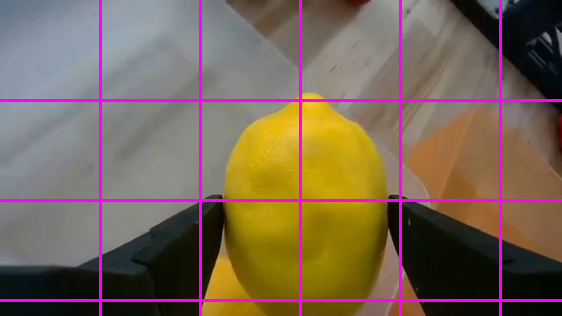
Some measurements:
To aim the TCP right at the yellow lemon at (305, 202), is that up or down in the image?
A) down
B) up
B

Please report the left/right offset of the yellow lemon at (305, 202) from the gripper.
Left 0.3 cm

